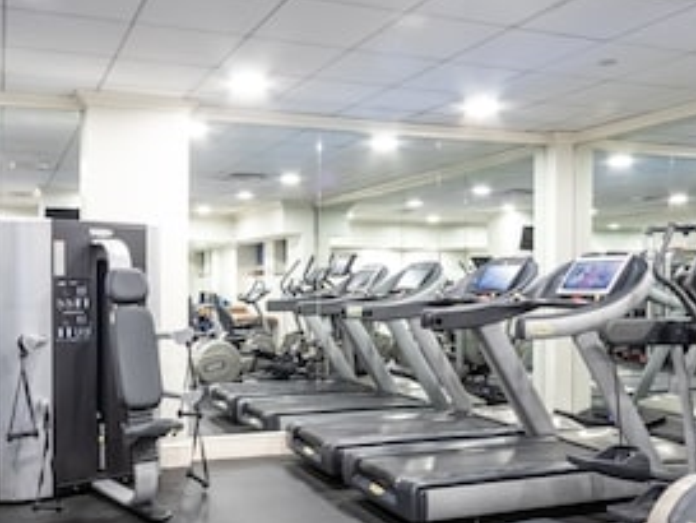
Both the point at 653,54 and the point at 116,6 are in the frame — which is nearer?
the point at 116,6

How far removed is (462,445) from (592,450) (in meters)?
0.82

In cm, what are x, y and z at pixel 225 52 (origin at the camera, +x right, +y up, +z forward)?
(-83, 138, 503)

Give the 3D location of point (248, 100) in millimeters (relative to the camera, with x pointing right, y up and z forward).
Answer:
(-859, 1337, 6333)

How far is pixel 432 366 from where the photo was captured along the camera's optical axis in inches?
263

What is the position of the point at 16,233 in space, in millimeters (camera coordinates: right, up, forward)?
(-2141, 179, 4697)

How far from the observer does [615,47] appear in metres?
5.18

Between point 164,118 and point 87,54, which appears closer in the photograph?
point 87,54

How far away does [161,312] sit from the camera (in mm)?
5964

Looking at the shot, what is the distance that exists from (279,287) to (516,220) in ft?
10.1

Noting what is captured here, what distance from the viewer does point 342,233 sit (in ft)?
33.3

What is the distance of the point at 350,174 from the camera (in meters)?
9.23

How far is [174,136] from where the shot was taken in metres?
6.22

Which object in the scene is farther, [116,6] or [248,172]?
[248,172]

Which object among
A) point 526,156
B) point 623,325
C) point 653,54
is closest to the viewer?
point 623,325

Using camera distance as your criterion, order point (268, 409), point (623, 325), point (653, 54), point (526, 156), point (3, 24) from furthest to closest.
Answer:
point (526, 156) > point (268, 409) > point (653, 54) > point (3, 24) > point (623, 325)

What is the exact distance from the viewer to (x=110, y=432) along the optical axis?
16.2 ft

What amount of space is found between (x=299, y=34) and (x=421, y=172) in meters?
4.60

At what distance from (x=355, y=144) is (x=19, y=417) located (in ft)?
14.4

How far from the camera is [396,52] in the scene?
203 inches

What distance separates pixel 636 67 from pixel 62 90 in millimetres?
4305

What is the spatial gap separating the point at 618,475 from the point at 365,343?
3726mm

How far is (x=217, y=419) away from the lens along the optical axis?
7337 millimetres
